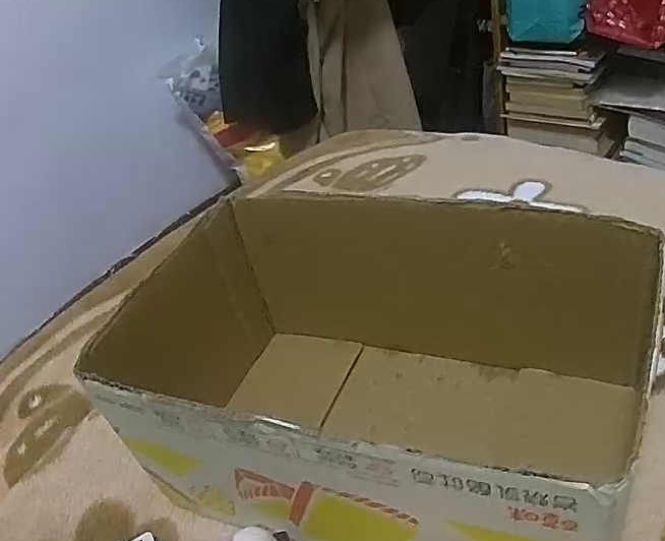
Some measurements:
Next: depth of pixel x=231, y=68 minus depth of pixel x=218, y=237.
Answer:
0.863 meters.
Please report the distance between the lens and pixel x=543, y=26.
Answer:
1.072 meters.
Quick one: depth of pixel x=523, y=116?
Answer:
1.212 meters.
